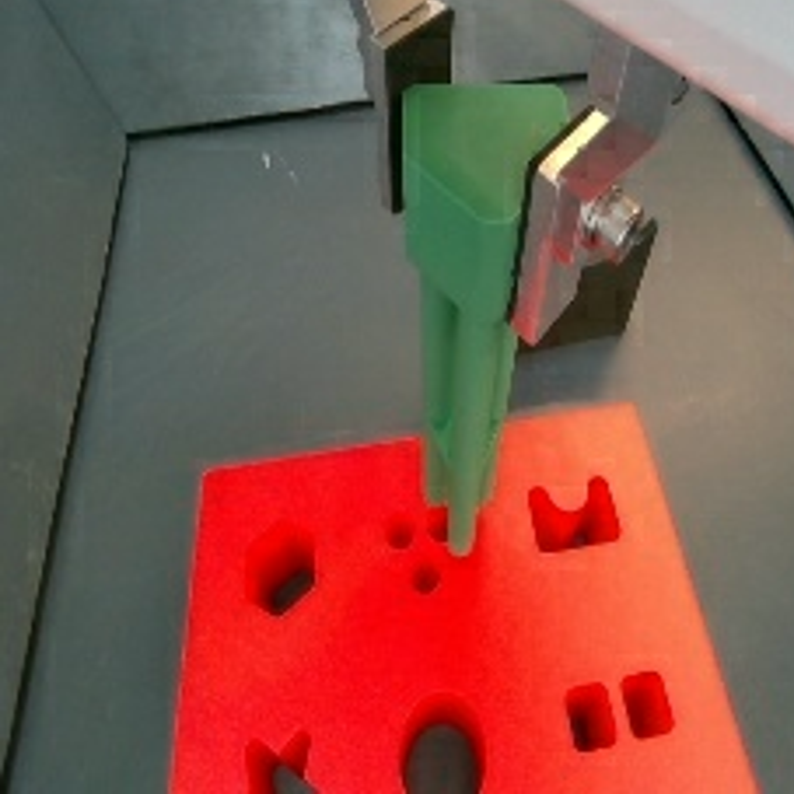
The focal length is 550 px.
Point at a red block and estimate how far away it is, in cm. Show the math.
Pixel: (351, 634)
Edge pixels: (190, 598), (694, 598)
Span in the image = 694 - 190 = 504 px
Real span: about 23.0 cm
Distance = focal length * real span / span in the image = 550 * 23.0 / 504 = 25.1 cm
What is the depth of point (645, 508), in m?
0.270
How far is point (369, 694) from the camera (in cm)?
23.0
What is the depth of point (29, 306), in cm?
34.0
